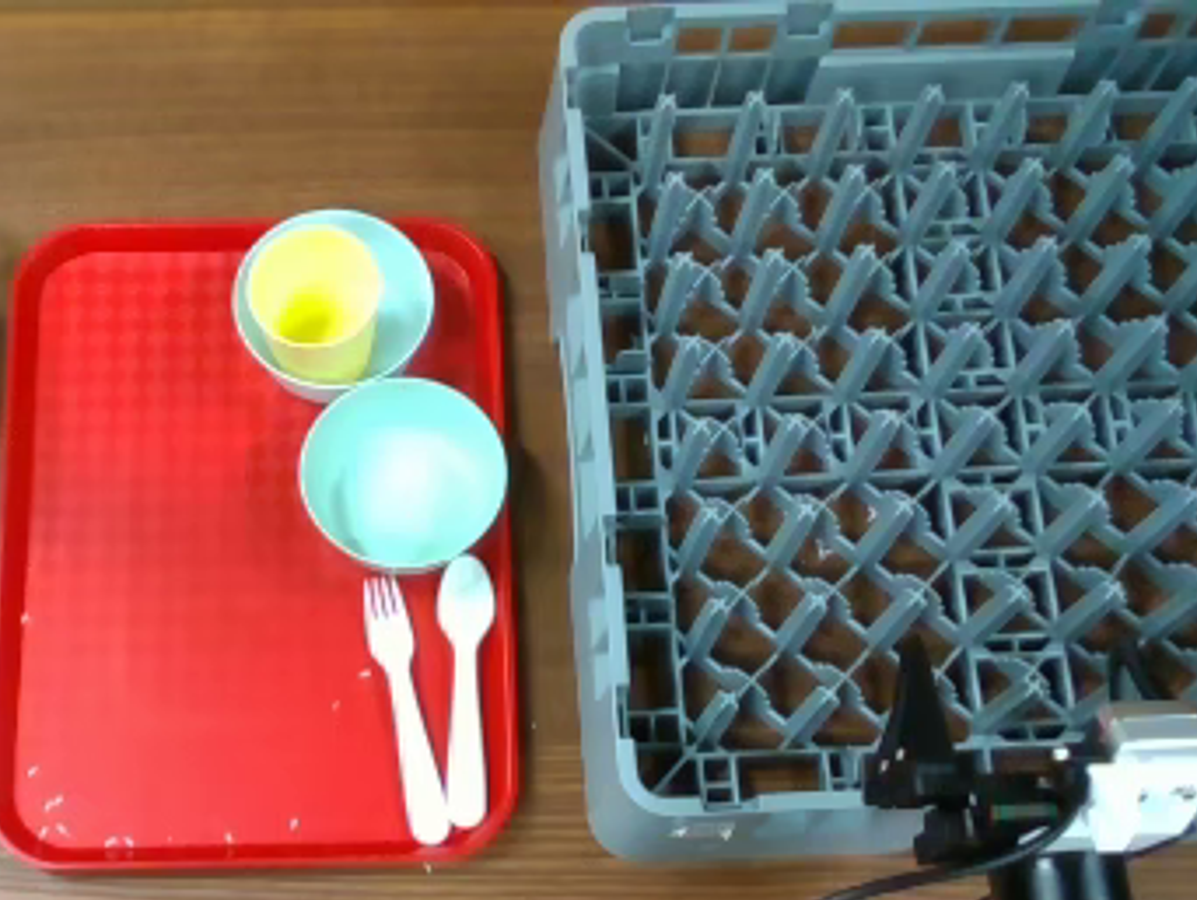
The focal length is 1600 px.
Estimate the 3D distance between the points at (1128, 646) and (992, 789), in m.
0.114
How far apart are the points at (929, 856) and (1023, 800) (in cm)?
5.6
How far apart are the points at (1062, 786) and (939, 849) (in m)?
0.059
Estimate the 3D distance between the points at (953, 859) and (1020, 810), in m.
0.057
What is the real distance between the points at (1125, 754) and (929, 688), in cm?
11.1
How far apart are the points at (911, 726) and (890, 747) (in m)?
0.038
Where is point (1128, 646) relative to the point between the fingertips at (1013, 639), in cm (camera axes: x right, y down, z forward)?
4.9, 0.3, -1.1
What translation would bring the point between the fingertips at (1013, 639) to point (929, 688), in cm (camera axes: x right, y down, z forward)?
-4.9, 2.2, -3.1
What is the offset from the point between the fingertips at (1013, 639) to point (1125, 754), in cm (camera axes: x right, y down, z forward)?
5.2, 5.4, 0.1
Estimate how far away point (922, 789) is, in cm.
68.6
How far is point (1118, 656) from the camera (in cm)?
74.1
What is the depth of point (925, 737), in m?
0.693
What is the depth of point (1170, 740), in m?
0.702
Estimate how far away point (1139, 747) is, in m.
0.744
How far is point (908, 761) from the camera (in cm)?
68.7
